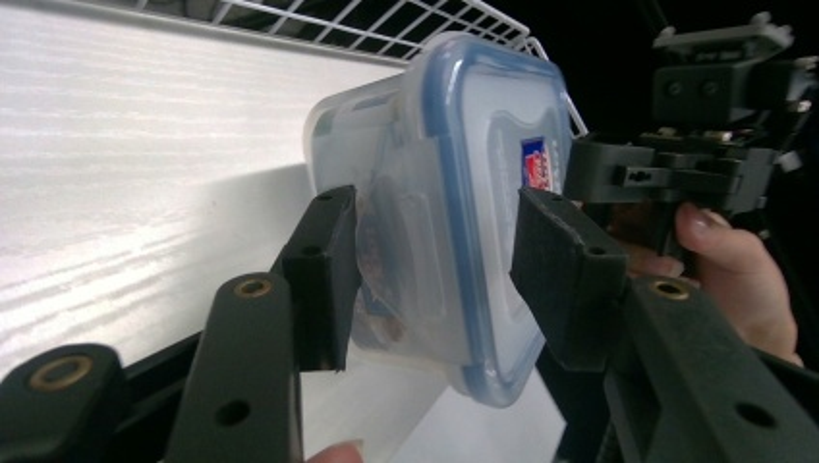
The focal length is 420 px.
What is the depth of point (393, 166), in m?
0.124
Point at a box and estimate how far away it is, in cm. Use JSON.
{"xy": [447, 134], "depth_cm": 10.7}
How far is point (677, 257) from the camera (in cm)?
22.3
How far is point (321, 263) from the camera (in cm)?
8.0
